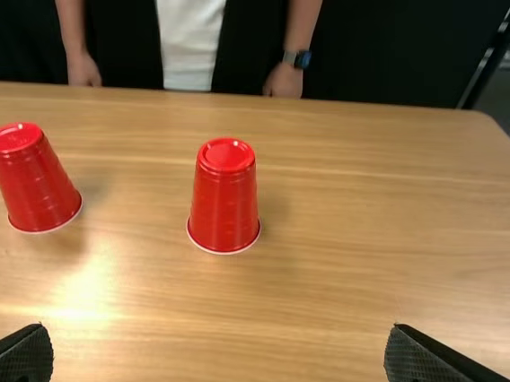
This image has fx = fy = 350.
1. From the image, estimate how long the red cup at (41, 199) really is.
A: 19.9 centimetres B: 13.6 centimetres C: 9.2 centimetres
B
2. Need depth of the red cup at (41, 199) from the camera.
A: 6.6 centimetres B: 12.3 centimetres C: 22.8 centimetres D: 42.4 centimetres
D
